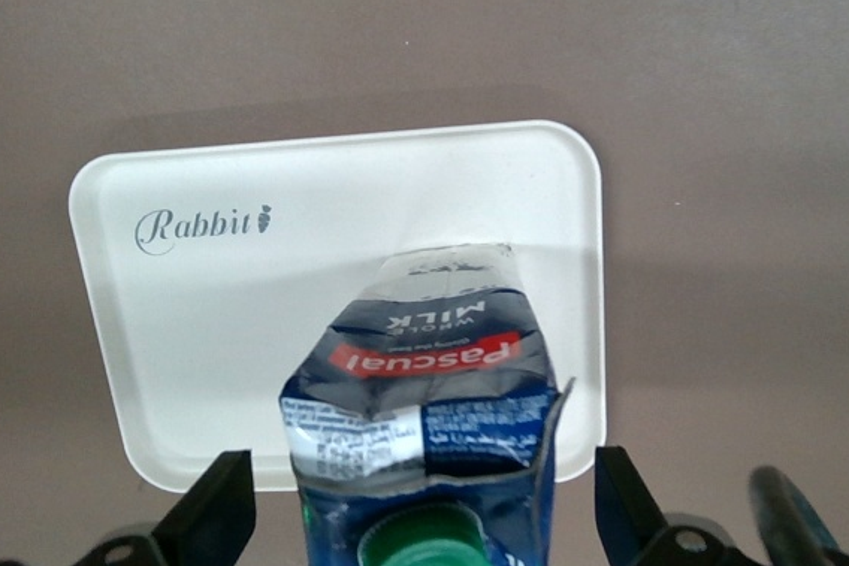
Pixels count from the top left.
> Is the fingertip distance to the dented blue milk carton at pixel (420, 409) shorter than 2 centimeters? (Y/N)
N
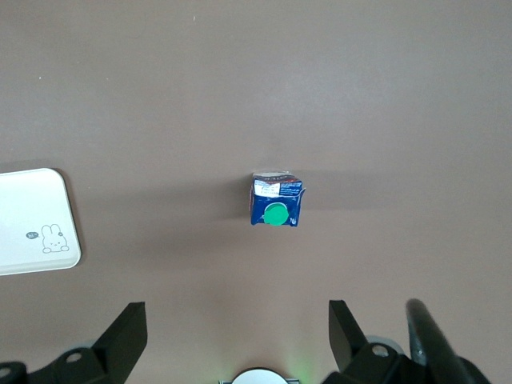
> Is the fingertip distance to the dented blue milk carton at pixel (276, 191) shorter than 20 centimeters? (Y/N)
N
